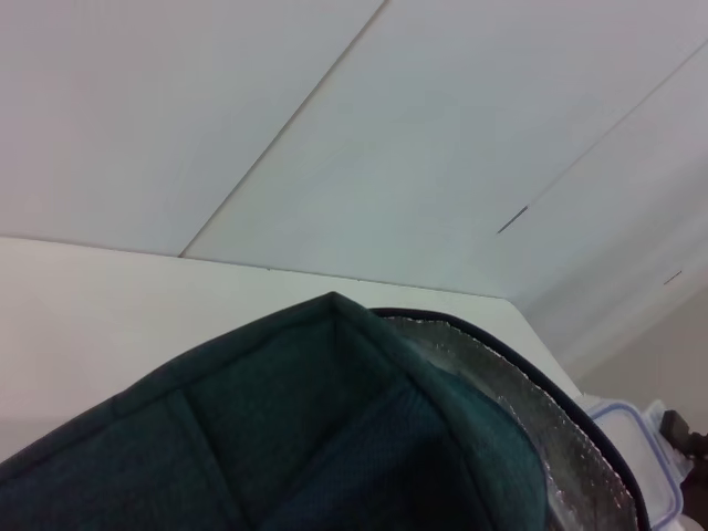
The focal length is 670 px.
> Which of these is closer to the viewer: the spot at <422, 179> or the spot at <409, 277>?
The spot at <422, 179>
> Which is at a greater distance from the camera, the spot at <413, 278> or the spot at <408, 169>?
The spot at <413, 278>
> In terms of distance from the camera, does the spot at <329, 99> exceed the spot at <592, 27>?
No
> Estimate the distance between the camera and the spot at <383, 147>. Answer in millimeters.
About 514 millimeters
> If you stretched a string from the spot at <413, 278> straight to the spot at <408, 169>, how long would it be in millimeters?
About 205 millimeters
